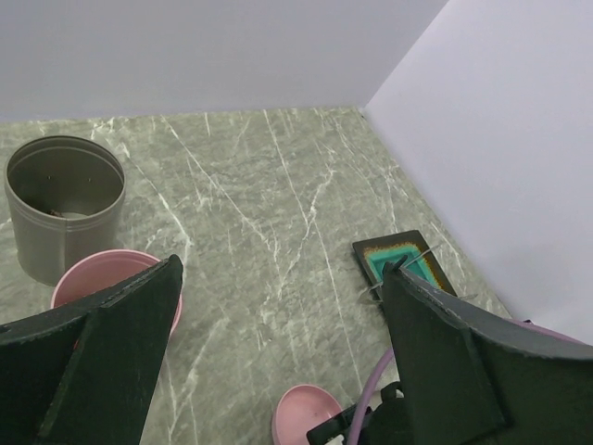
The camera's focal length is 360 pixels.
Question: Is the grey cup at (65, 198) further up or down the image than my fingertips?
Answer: In the image, the grey cup at (65, 198) appears further up.

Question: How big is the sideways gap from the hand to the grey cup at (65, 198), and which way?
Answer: Around 29.0 cm to the left.

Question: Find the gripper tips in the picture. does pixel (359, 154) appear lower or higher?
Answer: In the picture, pixel (359, 154) appears higher than the gripper tips.

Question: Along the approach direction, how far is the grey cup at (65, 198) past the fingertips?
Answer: The grey cup at (65, 198): 23.1 cm.

